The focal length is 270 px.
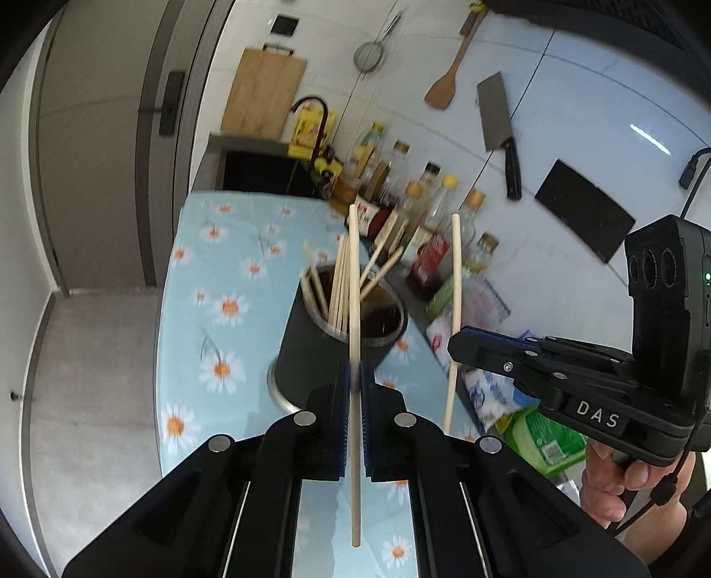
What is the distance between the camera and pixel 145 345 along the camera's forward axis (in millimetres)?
1051

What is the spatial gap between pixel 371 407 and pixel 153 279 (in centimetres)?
161.5

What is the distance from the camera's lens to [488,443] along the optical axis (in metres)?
0.064

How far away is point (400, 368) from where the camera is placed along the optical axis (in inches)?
16.54

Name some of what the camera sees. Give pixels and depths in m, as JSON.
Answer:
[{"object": "black utensil cup", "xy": [329, 347], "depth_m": 0.219}, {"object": "wooden chopstick", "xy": [354, 284], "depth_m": 0.128}]

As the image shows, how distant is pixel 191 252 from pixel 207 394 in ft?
0.898

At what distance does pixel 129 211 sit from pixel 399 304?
4.349ft

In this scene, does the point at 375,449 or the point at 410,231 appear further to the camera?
the point at 410,231

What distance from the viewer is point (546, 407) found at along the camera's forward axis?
0.089 m

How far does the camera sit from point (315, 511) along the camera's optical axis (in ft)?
0.743

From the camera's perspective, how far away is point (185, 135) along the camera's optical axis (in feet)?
2.622

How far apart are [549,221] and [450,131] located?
32.5 cm

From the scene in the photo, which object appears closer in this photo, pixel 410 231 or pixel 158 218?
pixel 410 231

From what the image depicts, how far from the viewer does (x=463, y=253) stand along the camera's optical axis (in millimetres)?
478

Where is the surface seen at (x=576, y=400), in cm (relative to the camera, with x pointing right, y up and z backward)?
(8.5, -4.0, -7.5)

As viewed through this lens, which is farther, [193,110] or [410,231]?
[193,110]

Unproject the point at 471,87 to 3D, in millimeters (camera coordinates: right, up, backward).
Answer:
(261, 478, -449)

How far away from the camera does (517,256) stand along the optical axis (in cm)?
42.7
